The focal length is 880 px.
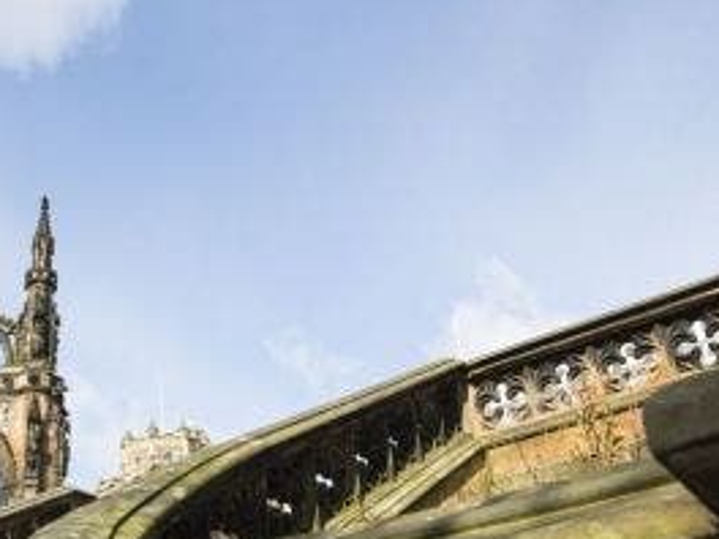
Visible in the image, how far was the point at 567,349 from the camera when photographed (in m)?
7.44

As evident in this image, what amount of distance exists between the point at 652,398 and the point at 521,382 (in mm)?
7013

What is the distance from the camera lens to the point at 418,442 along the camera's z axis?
7.21 meters

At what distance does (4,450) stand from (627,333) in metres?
23.0

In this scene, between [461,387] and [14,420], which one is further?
[14,420]

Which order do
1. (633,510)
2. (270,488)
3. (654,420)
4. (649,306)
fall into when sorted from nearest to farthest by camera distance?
(654,420), (633,510), (270,488), (649,306)

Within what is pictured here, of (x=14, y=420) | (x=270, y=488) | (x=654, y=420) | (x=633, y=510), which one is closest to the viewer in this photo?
(x=654, y=420)

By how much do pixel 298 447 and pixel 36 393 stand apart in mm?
22986

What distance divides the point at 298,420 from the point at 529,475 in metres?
1.97

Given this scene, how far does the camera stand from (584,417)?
21.8ft

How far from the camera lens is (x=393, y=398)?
689 cm

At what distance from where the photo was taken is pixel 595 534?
1154 mm

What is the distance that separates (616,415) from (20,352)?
25067 mm

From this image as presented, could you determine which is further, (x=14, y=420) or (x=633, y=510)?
(x=14, y=420)

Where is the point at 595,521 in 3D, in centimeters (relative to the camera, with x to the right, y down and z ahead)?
(30, 33, 117)

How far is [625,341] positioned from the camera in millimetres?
7245

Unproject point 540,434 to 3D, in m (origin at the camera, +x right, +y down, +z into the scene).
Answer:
(1.40, 1.33, 7.18)

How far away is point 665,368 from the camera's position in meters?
6.92

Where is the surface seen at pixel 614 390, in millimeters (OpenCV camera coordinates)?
(1895, 953, 7044)

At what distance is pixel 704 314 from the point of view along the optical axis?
22.9 feet

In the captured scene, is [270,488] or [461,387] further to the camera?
[461,387]

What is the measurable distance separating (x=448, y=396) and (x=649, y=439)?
697 cm

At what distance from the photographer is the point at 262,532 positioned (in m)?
5.26
